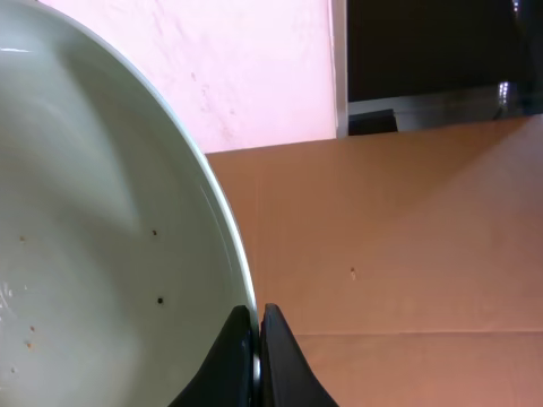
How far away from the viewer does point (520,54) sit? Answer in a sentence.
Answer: The depth is 65.4cm.
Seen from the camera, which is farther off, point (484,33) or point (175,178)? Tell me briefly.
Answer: Point (484,33), I'd say.
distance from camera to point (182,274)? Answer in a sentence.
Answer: That's 15.6cm.
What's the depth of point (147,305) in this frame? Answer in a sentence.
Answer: Point (147,305) sits about 15.9cm away.
